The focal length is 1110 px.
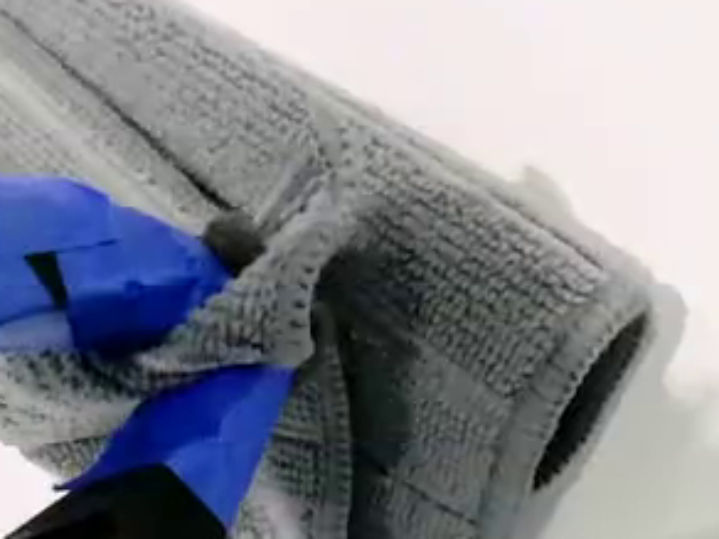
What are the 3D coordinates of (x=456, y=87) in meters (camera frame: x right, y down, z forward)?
(0.016, -0.029, 0.177)

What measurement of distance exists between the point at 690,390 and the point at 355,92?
0.072m

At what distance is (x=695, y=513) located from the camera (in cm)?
17.5

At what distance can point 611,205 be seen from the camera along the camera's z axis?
169mm

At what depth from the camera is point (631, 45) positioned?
16.2 cm

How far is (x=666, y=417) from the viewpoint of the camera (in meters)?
0.174

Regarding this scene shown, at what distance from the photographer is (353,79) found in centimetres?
18.7

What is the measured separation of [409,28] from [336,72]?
0.054 ft

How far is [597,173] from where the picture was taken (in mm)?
169

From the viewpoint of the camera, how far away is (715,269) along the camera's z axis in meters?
0.164

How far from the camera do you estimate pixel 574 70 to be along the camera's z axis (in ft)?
0.548

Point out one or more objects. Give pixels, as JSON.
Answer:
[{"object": "towel", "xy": [65, 134]}]

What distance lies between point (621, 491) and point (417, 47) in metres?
0.078

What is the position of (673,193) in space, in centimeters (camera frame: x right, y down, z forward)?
(4.6, -1.1, 16.4)
